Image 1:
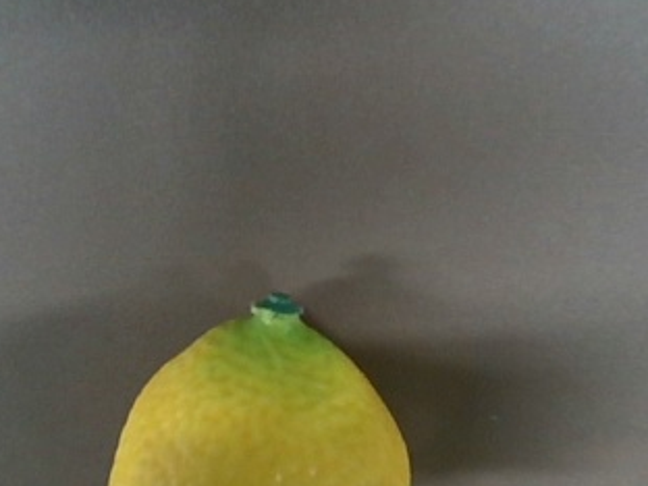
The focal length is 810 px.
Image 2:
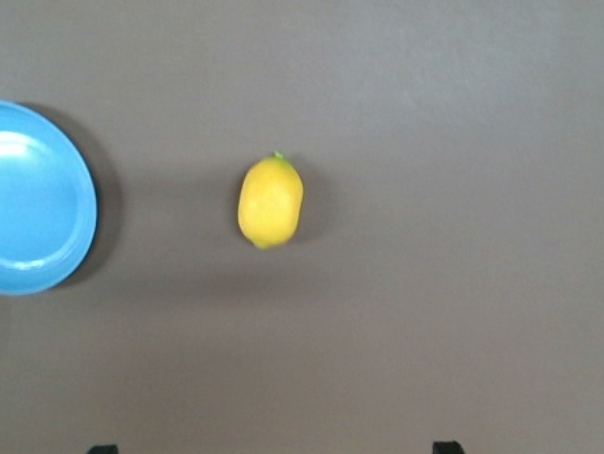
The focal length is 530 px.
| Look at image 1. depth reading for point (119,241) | 18 centimeters |
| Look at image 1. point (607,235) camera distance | 17 centimeters |
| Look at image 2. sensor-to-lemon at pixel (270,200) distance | 50 centimeters |
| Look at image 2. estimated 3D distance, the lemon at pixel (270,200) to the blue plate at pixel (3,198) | 30 centimeters |
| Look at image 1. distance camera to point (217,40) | 16 centimeters |
